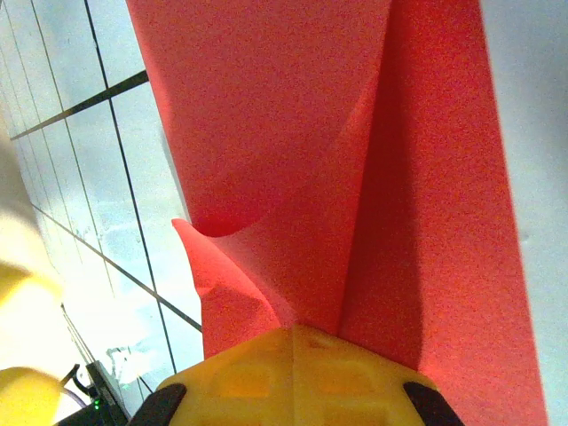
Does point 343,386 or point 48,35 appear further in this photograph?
point 48,35

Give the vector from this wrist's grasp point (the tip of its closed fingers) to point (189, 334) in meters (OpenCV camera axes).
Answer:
(-0.045, 0.019, 0.067)

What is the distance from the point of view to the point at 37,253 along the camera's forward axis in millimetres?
627

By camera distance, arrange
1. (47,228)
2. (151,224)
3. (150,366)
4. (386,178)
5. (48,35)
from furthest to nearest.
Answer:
1. (47,228)
2. (150,366)
3. (48,35)
4. (151,224)
5. (386,178)

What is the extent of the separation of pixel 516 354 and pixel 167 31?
0.112 meters

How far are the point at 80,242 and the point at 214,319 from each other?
0.251 m

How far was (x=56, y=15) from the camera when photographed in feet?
0.592

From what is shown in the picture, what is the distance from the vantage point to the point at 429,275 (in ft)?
0.197

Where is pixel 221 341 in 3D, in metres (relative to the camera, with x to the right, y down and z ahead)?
(-0.021, 0.042, 0.118)

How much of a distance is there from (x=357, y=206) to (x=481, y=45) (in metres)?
0.033

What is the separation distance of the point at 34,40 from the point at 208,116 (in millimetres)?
218

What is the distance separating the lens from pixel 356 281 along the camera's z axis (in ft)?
0.239

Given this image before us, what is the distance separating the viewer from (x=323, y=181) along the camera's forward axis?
0.071 m

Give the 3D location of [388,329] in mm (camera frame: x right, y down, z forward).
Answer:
(21, 23, 70)

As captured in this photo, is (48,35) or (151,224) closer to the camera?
(151,224)

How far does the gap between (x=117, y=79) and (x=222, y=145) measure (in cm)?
7.6

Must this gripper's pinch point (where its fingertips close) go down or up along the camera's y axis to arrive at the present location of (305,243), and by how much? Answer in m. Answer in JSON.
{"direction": "up", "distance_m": 0.028}

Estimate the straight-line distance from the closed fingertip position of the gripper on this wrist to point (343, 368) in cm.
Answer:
2.6

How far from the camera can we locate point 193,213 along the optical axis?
12.0 centimetres

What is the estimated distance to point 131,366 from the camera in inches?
11.30

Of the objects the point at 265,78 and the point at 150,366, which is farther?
the point at 150,366

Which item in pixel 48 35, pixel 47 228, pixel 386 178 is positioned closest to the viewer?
pixel 386 178

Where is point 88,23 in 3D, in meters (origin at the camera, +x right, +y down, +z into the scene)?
(-0.084, -0.083, 0.149)

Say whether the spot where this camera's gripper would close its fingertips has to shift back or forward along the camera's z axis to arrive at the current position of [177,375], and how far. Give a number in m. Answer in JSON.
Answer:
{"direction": "back", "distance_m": 0.025}

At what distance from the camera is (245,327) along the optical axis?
0.356 ft

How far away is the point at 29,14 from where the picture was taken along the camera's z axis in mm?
222

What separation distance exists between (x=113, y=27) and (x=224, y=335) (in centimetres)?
12.0
